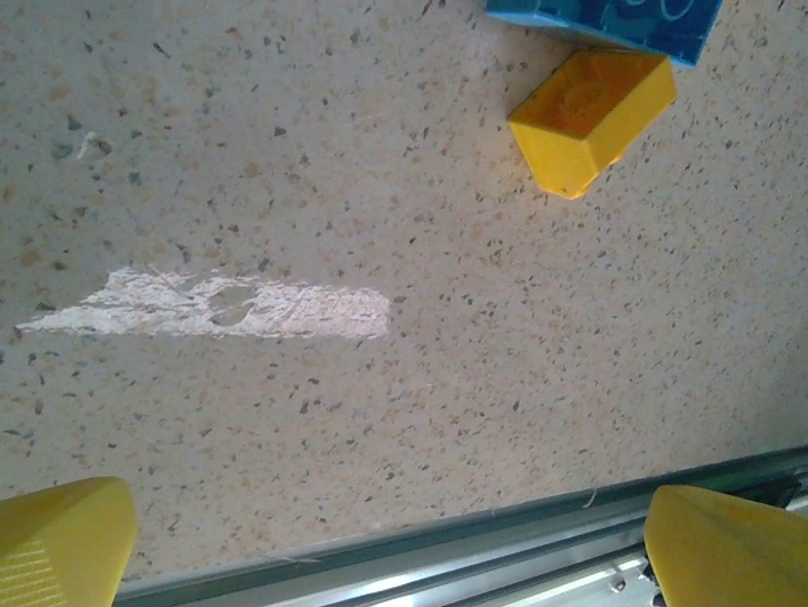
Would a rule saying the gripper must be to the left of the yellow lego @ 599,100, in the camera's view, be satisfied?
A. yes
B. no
A

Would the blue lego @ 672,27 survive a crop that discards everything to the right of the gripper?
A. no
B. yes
A

